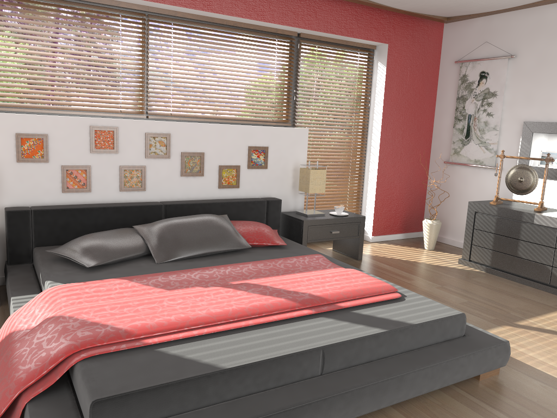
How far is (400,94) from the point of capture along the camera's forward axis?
17.0 feet

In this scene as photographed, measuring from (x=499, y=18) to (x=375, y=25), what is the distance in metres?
1.21

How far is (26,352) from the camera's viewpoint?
1.95 metres

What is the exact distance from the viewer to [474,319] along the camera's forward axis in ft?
10.6

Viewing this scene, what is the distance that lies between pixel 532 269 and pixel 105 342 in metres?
3.51

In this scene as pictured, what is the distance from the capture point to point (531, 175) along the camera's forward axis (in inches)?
167

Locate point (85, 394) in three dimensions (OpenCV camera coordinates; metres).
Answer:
(-0.65, 0.62, 1.62)

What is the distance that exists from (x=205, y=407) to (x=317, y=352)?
1.67 feet

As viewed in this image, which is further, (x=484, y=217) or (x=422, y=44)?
(x=422, y=44)

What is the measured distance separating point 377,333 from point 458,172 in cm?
357

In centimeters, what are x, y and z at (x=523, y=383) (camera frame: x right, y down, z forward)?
(123, 88, 242)

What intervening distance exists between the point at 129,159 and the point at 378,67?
9.33 ft

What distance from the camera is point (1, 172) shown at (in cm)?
331

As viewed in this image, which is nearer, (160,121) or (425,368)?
(425,368)

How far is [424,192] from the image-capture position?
565cm

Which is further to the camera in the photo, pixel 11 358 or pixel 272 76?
pixel 272 76

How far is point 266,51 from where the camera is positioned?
4.47 metres

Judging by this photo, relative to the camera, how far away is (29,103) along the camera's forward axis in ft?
11.9

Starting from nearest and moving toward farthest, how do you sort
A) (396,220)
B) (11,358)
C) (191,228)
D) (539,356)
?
(11,358)
(539,356)
(191,228)
(396,220)

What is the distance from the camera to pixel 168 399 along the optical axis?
5.52 feet

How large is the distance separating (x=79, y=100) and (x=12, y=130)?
0.59 metres

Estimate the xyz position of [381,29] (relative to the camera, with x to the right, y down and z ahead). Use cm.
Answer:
(104, -182, 491)

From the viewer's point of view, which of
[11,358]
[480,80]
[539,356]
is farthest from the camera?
[480,80]
